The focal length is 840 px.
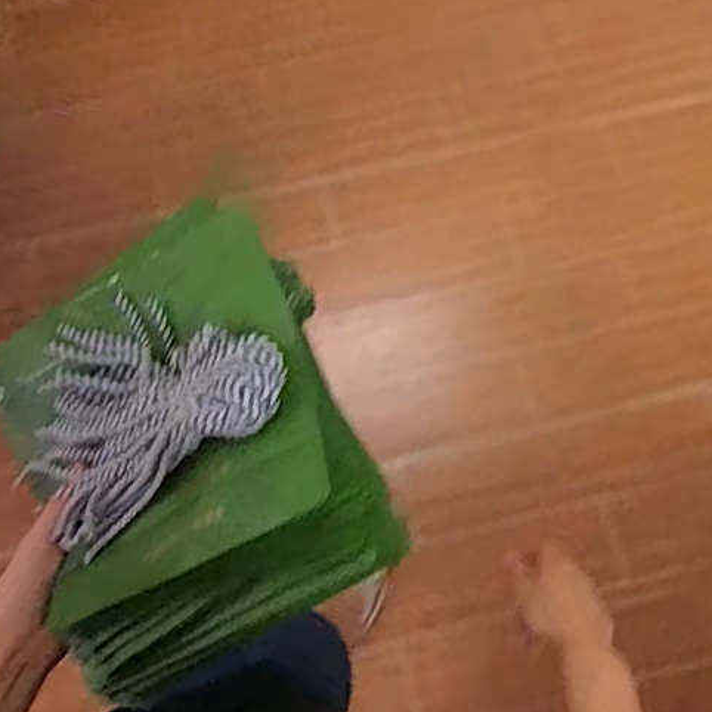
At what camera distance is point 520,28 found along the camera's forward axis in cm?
180.3

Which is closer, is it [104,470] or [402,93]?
[104,470]

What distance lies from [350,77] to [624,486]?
38.86 inches

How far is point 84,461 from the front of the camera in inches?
19.27

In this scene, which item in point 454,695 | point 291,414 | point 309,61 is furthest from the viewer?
point 309,61

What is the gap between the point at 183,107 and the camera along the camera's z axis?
5.430 feet

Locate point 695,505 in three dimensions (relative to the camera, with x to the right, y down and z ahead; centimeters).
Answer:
(59.6, 26.3, 147.3)

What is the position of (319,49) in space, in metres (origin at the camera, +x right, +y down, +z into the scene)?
(-0.076, -0.647, 1.766)

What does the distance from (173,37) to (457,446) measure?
987mm

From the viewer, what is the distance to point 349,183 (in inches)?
66.02

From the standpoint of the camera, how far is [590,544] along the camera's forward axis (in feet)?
4.820

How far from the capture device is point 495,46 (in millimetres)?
1785

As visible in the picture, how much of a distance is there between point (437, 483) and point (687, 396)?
48.6 cm

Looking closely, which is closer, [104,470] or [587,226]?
[104,470]

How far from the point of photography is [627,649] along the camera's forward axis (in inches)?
55.36

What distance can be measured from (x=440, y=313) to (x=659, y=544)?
0.562m

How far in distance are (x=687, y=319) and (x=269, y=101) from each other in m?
0.931

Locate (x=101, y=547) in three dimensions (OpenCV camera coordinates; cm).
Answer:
(-14.8, 11.1, 48.8)

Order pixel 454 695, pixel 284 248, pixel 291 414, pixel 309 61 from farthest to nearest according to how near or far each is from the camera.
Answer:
pixel 309 61 → pixel 284 248 → pixel 454 695 → pixel 291 414

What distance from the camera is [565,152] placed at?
1.733 meters

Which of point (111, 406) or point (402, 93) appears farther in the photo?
point (402, 93)

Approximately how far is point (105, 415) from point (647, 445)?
1225 millimetres

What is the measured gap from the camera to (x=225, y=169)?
64.68 inches
